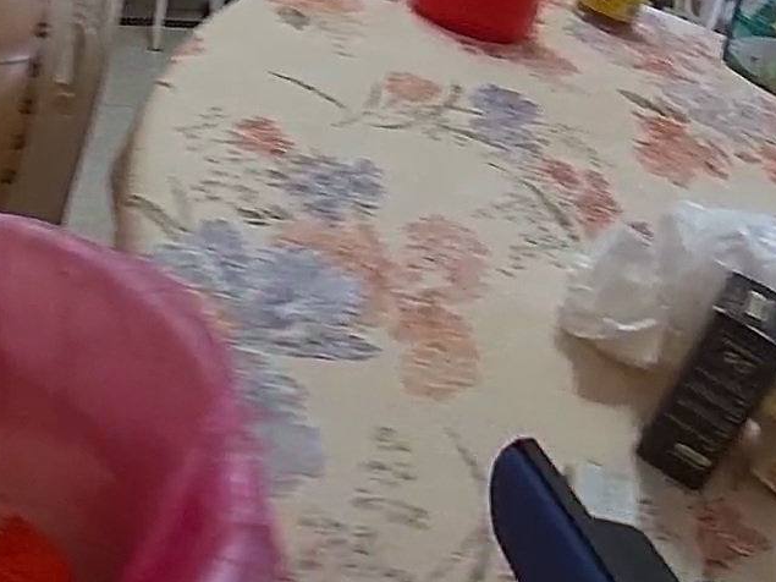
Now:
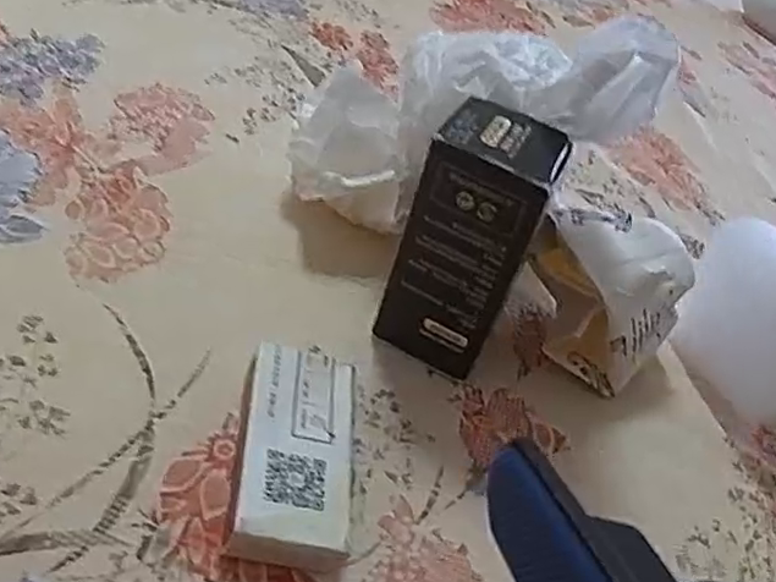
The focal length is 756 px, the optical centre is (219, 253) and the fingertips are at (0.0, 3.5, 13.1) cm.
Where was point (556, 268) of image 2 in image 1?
[771, 405]
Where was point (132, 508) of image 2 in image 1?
out of view
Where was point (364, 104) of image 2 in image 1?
[635, 262]
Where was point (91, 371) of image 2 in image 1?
[438, 477]
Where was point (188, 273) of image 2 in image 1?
[497, 395]
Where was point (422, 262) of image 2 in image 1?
[687, 400]
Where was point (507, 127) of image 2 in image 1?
[760, 300]
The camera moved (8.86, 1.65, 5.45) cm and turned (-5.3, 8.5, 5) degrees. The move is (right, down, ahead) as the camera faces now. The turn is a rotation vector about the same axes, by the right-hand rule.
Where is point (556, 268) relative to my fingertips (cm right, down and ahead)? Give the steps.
In image 1: (771, 405)
Lens distortion: too large to triangulate
Depth by eye ~ 24.5 cm
Right of the camera ~ 11.8 cm
Down from the camera ~ 0.5 cm
From the fingertips = (right, down, depth) - fingertips = (11.8, 0.5, 24.5) - (0.0, 3.5, 13.1) = (11.8, -3.0, 11.4) cm
Between the fingers? no
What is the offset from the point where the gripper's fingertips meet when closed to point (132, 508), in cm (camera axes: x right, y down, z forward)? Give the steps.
In image 1: out of view, so can't triangulate
Depth by eye ~ 19.9 cm
Right of the camera ~ -2.4 cm
Down from the camera ~ 7.0 cm
From the fingertips = (right, down, depth) - fingertips = (-2.4, 7.0, 19.9) - (0.0, 3.5, 13.1) = (-2.4, 3.5, 6.8) cm
Between the fingers? no
